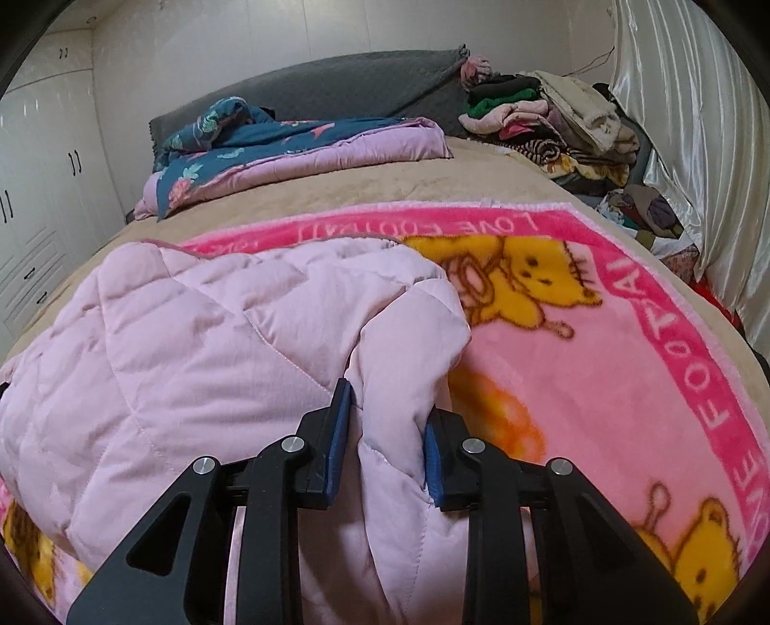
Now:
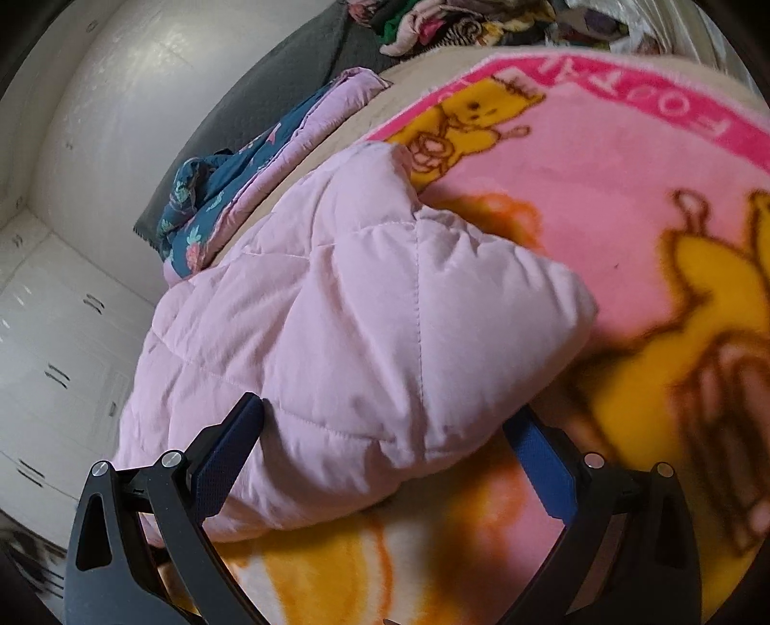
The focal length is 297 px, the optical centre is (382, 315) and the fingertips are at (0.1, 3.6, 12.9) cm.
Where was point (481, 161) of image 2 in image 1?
[515, 341]
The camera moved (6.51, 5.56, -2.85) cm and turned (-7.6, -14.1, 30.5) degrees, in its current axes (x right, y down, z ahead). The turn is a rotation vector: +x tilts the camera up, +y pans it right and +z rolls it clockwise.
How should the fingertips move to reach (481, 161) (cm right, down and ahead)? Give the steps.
Match in image 1: (515, 341)
Lens distortion: large, but it mostly cancels out here
With the camera's turn undone = (515, 341) rotated by (7.6, 14.1, -30.5) degrees = (597, 199)
Disparity in x = 597 − 481 = 116 px
Pixels from centre = 597 − 382 = 215 px
Depth = (focal length × move right − pixels from centre × move ahead) ÷ disparity = (297 × 6.51 − 215 × (-2.85)) ÷ 116 = (1933.47 − (-612.75)) ÷ 116 = 2546.22 ÷ 116 = 22.0 cm
Right of the camera ≈ 8.5 cm
Down from the camera ≈ -13.3 cm
From the fingertips = (right, down, depth) − fingertips = (8.5, -13.3, 22.0) − (0.1, 3.6, 12.9) = (8.4, -16.9, 9.1) cm
Between the fingers? no
